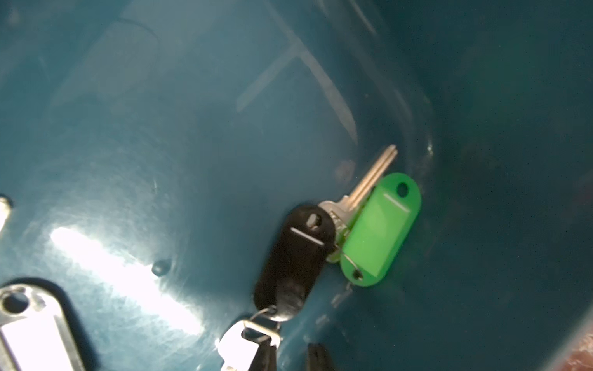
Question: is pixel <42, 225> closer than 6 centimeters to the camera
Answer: no

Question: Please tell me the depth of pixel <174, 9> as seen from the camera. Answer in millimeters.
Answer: 80 millimeters

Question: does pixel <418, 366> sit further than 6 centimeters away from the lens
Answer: yes

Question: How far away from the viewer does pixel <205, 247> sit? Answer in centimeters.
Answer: 9.7 centimeters

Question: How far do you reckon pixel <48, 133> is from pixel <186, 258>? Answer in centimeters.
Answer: 5.4 centimeters

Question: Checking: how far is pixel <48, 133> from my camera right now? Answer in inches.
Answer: 3.0 inches

